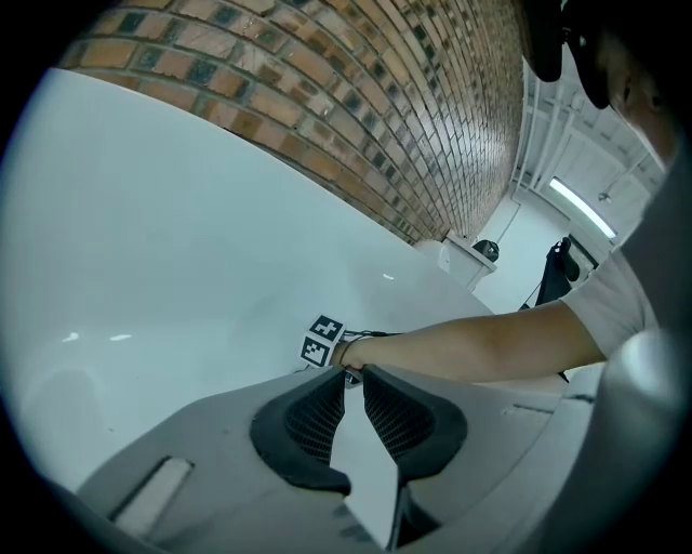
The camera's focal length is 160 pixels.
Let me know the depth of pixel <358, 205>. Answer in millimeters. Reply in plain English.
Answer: Its depth is about 524 mm.
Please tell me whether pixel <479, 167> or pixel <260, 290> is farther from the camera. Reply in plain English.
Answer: That would be pixel <479, 167>.
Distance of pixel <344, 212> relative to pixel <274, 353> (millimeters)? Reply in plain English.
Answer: Close to 419 mm.
